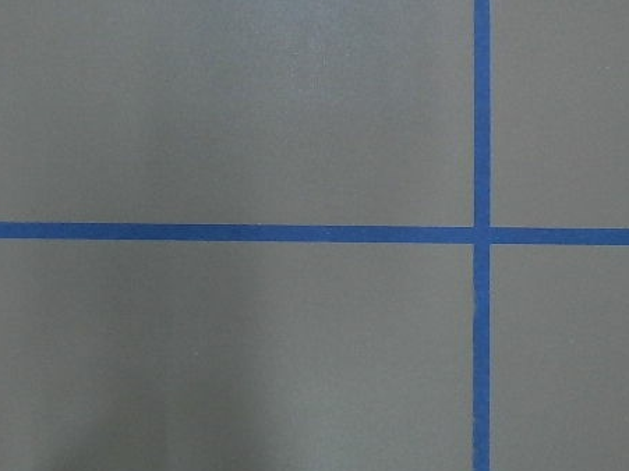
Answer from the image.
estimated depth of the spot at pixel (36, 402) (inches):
15.0
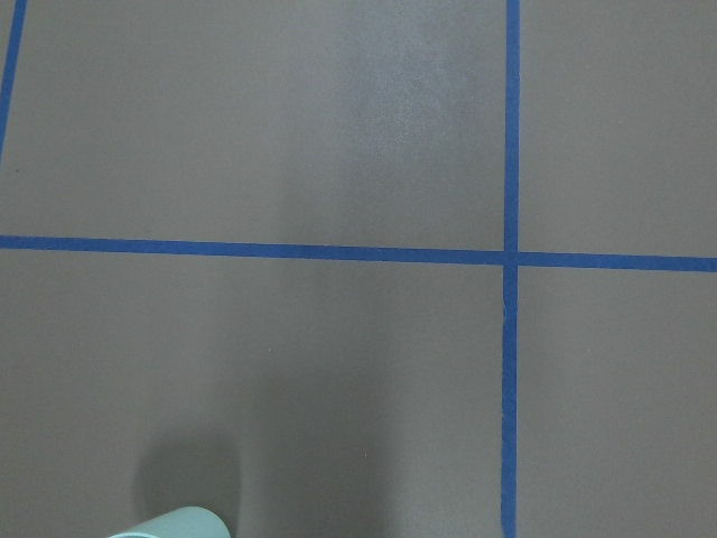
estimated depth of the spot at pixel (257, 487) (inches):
14.2
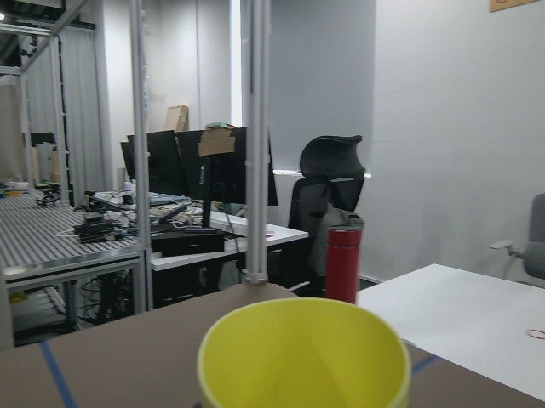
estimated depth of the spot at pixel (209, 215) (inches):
64.7
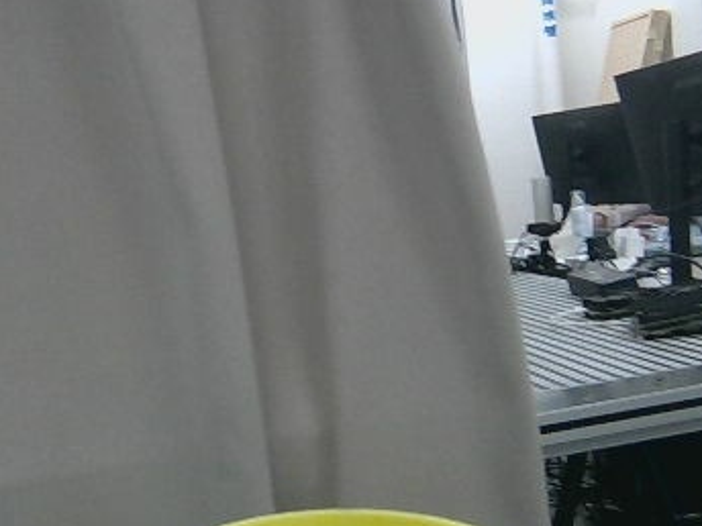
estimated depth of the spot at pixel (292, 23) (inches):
35.5
